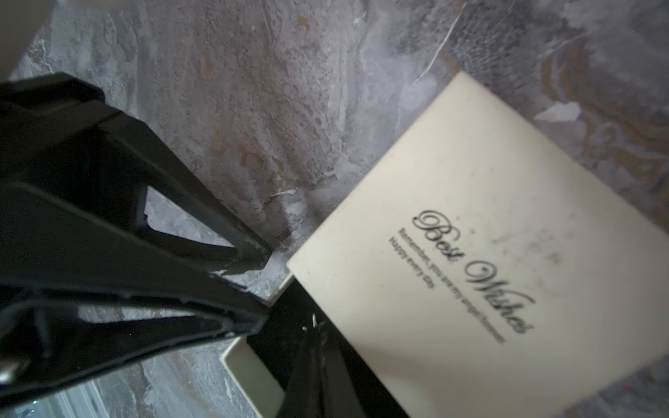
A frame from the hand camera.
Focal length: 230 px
- the spot at pixel x=123, y=75 distance from viewpoint (cm): 15.8
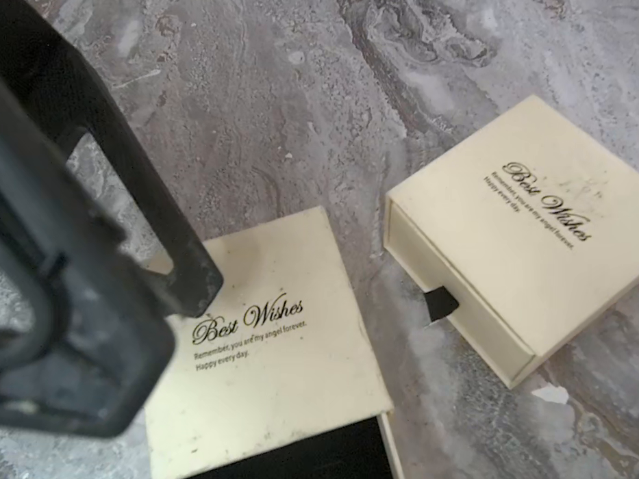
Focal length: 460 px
- the spot at pixel x=191, y=118 distance from viewpoint (cm): 26.5
